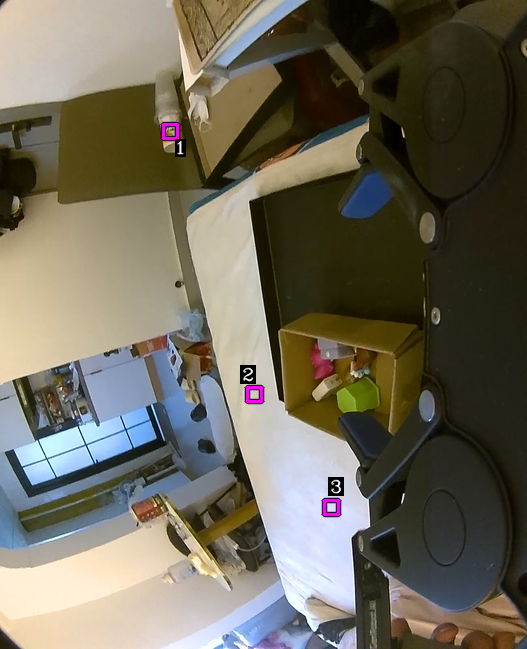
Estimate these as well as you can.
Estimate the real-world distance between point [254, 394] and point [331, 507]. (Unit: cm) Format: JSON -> {"answer_cm": 34}
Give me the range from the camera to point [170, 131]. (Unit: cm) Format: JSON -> {"answer_cm": 65}
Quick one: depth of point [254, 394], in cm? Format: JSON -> {"answer_cm": 70}
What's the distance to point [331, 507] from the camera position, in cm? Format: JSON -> {"answer_cm": 60}
